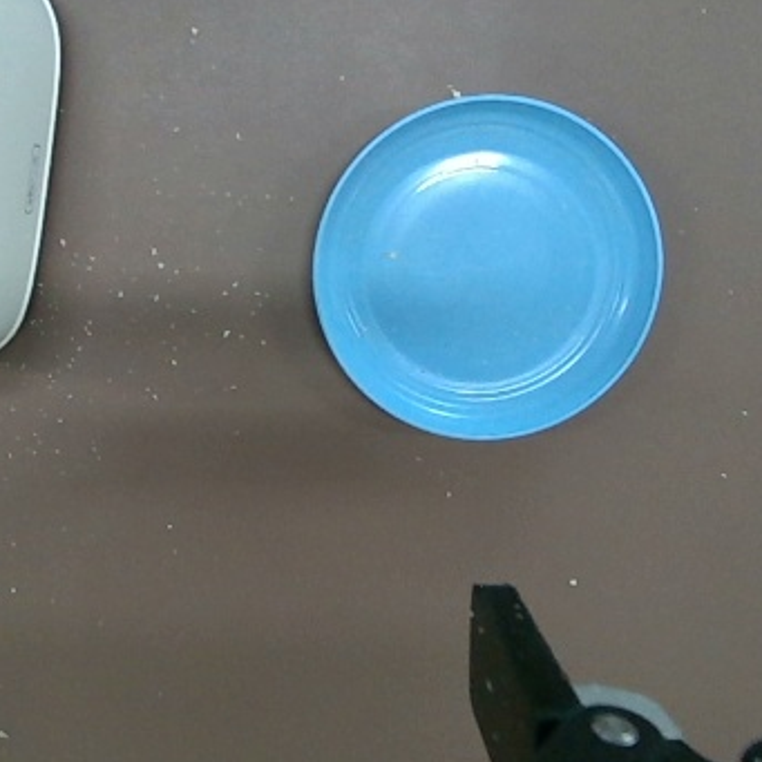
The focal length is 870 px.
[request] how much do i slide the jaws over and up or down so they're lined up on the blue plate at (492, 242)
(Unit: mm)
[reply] Move 138 millimetres to the right and 51 millimetres up to align with the blue plate.
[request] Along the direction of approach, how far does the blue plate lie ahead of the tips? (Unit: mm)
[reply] Around 350 millimetres to go.
